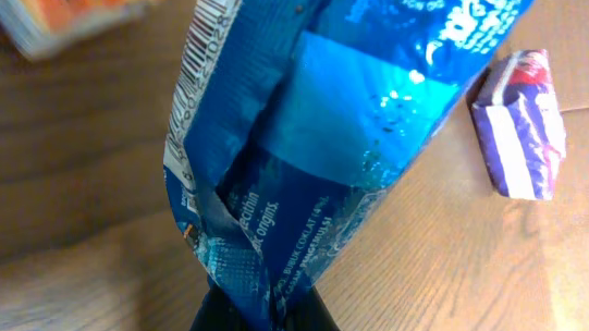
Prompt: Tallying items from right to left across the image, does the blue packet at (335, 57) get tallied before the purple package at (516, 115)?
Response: no

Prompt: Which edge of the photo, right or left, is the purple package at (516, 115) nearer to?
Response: right

